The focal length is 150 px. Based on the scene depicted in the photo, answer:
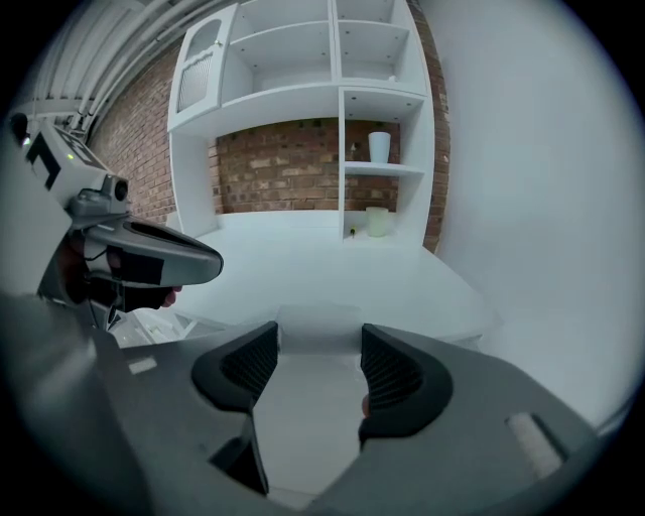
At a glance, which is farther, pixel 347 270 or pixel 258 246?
pixel 258 246

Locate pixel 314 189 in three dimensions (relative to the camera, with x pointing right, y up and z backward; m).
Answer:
(-0.033, 0.318, -0.745)

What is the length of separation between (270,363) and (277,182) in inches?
32.15

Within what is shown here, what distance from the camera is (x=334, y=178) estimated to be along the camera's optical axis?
2.345 feet

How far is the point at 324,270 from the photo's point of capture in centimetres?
34.8

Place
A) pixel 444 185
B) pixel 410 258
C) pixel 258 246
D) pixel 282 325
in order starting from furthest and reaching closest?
pixel 444 185
pixel 258 246
pixel 410 258
pixel 282 325

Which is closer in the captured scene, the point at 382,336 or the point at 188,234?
the point at 382,336

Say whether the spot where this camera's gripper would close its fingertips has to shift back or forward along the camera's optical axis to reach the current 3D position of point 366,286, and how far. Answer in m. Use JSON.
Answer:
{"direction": "forward", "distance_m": 0.181}

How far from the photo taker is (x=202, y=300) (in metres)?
0.237

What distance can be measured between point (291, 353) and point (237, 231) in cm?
74.8

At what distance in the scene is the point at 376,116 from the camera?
468mm

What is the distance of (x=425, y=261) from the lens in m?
0.378

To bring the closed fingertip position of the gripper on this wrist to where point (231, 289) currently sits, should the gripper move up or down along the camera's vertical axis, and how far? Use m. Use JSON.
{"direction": "down", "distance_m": 0.024}

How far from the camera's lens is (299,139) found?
2.119 ft

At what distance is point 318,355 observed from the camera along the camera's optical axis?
0.289 ft

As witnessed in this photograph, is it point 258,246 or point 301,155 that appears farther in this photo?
point 301,155

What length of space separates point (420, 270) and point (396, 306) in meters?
0.165

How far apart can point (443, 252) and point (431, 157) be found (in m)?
0.598

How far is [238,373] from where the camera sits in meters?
0.051

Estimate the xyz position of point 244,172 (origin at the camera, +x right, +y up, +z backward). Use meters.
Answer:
(-0.424, 0.436, -0.729)

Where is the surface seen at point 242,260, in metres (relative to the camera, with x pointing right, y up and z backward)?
(-0.223, -0.024, -0.399)

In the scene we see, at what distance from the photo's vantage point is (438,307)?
219mm

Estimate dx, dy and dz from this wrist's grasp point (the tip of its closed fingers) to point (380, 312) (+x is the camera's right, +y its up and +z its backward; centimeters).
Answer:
(10.1, -4.5, -11.7)

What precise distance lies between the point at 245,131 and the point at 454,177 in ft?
3.707

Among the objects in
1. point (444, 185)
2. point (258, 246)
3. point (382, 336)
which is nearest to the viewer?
point (382, 336)

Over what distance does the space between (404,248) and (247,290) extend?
0.464 meters

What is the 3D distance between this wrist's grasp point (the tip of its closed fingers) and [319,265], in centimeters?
26.5
